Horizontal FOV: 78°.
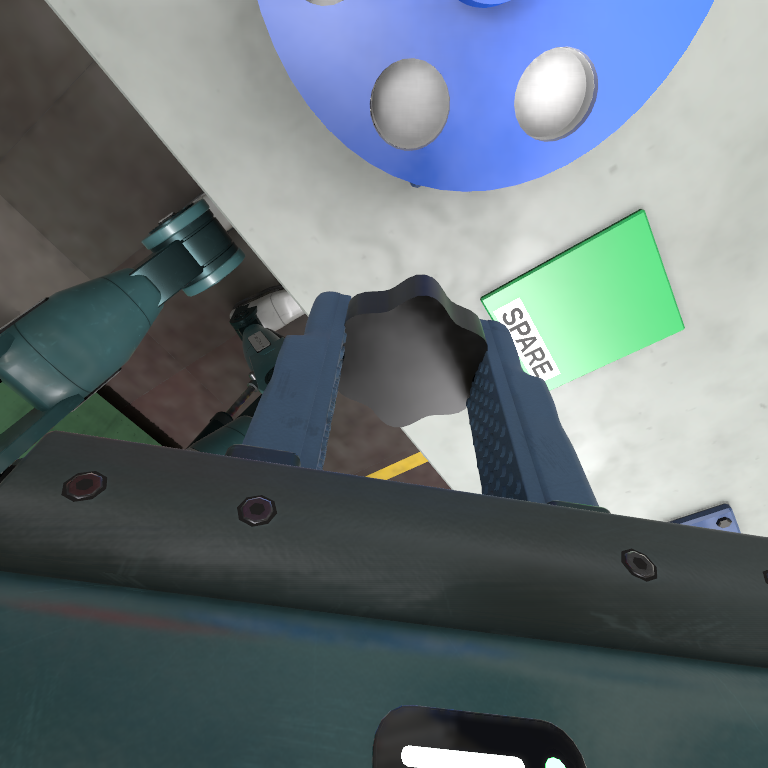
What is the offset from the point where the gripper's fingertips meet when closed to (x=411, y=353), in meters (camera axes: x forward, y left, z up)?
(-0.019, 0.000, -0.007)

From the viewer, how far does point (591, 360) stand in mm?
285

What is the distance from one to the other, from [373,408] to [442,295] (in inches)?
1.55

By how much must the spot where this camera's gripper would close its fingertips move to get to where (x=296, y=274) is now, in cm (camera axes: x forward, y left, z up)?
(11.1, 5.6, 4.5)

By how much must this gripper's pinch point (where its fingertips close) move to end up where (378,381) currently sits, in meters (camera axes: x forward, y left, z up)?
(-0.013, 0.009, -0.015)

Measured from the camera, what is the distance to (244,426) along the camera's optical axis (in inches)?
28.77

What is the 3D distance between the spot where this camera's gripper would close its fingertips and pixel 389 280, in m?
0.12

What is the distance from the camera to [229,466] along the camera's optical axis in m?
0.06

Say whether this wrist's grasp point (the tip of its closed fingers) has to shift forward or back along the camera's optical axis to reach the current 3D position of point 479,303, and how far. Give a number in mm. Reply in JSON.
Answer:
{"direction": "forward", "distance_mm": 119}

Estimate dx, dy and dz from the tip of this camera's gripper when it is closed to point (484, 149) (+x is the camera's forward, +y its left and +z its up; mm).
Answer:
(15, -27, 66)

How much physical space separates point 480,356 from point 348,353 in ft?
0.12

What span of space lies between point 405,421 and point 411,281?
0.140 feet

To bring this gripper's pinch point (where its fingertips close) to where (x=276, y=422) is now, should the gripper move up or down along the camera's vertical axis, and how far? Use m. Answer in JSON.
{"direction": "down", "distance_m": 0.023}

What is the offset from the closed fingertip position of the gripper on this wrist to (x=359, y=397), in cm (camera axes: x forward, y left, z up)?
(-1.0, 1.5, -2.0)

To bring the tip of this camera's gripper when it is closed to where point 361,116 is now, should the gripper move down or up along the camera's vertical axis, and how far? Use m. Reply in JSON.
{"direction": "up", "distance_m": 0.075}

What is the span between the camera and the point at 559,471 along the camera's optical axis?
0.310 ft

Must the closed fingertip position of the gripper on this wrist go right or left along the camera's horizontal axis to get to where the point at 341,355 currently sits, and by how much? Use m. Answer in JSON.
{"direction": "left", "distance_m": 0.018}

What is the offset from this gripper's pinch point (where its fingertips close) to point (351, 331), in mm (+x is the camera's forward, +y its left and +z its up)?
(-23, 17, -2)

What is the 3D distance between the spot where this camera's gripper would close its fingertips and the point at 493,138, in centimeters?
7.6

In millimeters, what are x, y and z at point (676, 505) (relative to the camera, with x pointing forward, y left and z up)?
(363, -223, -93)
